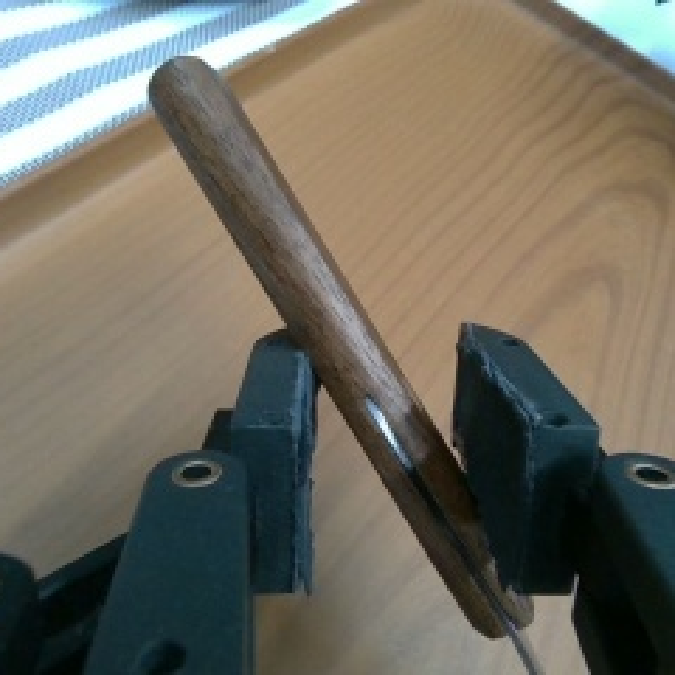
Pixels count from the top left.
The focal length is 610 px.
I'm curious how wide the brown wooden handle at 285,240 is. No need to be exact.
roughly 1 centimeter
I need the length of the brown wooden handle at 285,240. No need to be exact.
roughly 9 centimeters
